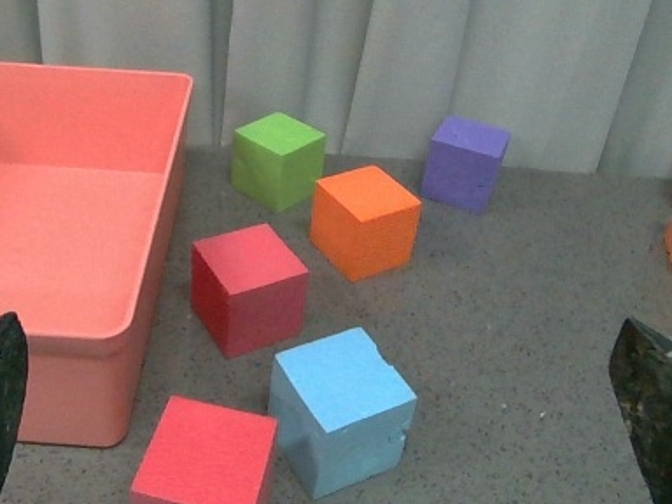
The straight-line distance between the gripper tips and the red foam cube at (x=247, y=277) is 35.2 cm.
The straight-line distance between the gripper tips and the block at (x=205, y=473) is 25.3 cm.
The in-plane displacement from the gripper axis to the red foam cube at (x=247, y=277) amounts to 1.1 cm left and 19.5 cm down.
